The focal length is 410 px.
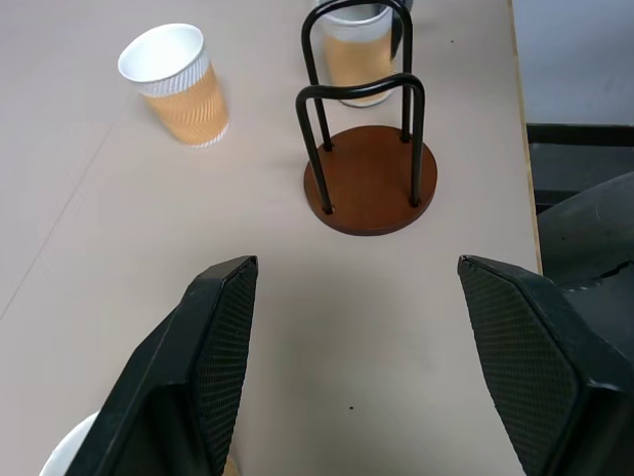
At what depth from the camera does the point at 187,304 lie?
7.4 centimetres

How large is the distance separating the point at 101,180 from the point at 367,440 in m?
0.327

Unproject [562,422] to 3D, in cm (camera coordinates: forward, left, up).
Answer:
(6.2, -3.8, -2.8)

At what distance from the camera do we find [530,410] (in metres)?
0.071

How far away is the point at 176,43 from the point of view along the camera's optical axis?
13.67 inches

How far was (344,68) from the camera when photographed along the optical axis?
12.96 inches

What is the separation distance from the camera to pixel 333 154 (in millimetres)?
333

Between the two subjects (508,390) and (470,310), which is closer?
(508,390)

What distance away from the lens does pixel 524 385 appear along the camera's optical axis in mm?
72

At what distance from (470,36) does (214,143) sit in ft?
0.871

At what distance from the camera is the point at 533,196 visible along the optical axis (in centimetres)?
29.4

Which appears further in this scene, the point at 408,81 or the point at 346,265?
the point at 346,265

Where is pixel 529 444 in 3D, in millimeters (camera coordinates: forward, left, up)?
(71, -38, -37)

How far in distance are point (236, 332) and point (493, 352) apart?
2.14 inches

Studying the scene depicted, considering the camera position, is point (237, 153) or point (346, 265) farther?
point (237, 153)

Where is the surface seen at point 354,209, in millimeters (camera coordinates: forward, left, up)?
(302, -28, 21)

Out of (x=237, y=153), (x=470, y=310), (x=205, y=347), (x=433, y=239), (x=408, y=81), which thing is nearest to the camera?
(x=205, y=347)

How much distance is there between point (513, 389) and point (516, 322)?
0.043 feet

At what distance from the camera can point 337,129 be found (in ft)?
1.170

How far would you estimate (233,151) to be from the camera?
36.7 cm

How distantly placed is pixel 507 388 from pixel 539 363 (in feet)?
0.046

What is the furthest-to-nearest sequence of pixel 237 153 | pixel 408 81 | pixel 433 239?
pixel 237 153 > pixel 433 239 > pixel 408 81

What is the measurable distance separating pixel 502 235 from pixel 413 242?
0.061 m
